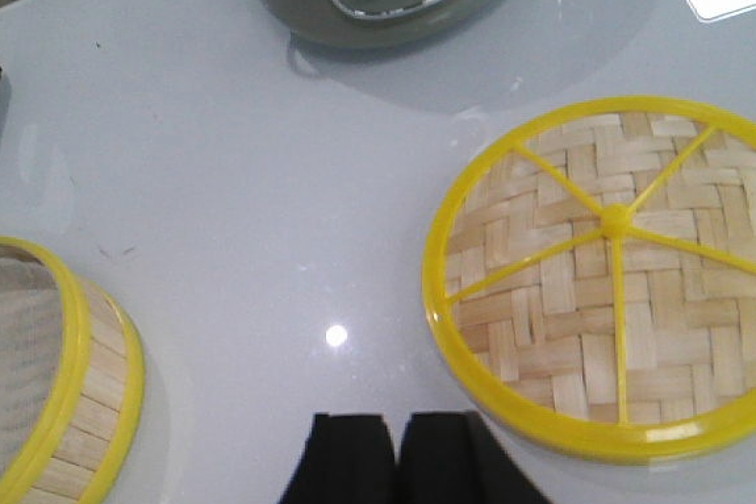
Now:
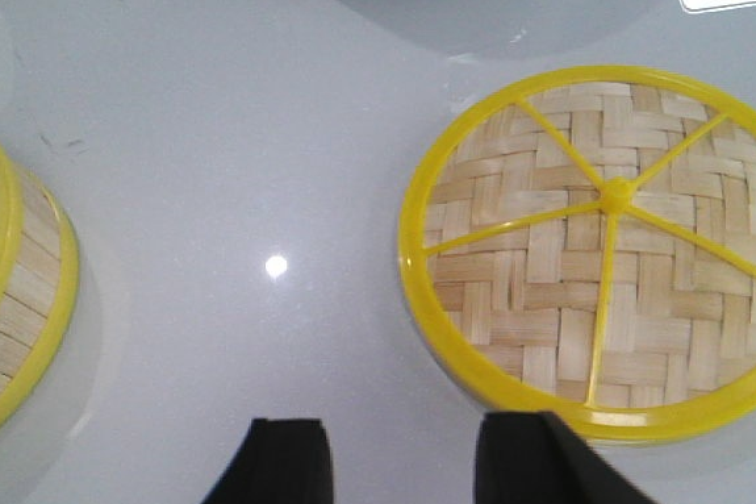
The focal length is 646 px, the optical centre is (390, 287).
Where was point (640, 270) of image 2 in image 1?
[651, 287]
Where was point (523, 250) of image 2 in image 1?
[537, 285]
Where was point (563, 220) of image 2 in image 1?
[570, 251]
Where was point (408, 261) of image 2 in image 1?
[434, 311]
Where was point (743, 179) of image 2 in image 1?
[740, 185]
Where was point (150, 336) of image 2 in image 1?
[212, 415]
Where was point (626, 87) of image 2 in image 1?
[615, 117]
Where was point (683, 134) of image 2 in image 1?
[674, 152]
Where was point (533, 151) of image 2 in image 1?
[534, 192]
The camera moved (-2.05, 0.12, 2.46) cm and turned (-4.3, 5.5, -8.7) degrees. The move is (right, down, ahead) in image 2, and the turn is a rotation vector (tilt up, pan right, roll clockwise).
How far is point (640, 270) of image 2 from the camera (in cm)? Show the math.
Same point in image 1: (651, 287)
Lens distortion: small
Corrected for the turn = (651, 287) rotated by (4.3, -5.5, 8.7) degrees = (582, 273)
Shift in x = 582 - 640 = -58 px
Pixels from centre = 582 - 390 = 192 px
Depth = (focal length * move right - pixels from centre * move ahead) / shift = (646 * (-2.05) - 192 * 2.46) / (-58) = (-1324.3 - 472.32) / (-58) = -1796.62 / (-58) = 31.0 cm
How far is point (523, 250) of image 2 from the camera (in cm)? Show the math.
Same point in image 1: (537, 285)
Lens distortion: small
Corrected for the turn = (537, 285) rotated by (4.3, -5.5, 8.7) degrees = (476, 254)
Shift in x = 476 - 523 = -47 px
Pixels from centre = 476 - 390 = 86 px
Depth = (focal length * move right - pixels from centre * move ahead) / shift = (646 * (-2.05) - 86 * 2.46) / (-47) = (-1324.3 - 211.56) / (-47) = -1535.86 / (-47) = 32.7 cm
